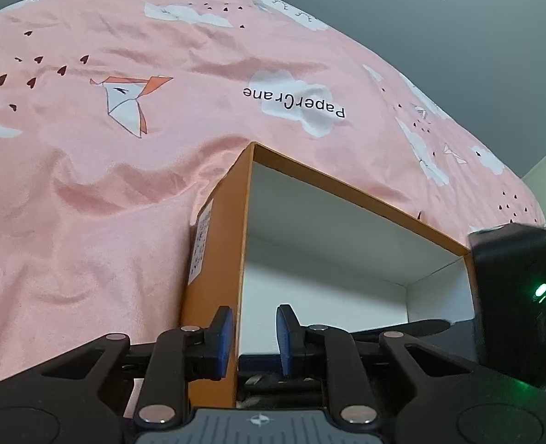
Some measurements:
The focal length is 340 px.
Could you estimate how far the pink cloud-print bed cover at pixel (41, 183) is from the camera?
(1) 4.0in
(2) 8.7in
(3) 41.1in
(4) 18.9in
(2)

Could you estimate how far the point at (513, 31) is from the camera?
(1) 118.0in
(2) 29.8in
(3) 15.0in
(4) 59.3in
(4)

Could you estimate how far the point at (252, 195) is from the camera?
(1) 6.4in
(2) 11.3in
(2)

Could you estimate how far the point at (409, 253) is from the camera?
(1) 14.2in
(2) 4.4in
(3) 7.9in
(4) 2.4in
(1)

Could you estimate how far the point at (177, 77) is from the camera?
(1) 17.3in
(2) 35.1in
(1)

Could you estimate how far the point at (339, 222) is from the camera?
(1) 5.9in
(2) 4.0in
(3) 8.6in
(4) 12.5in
(4)

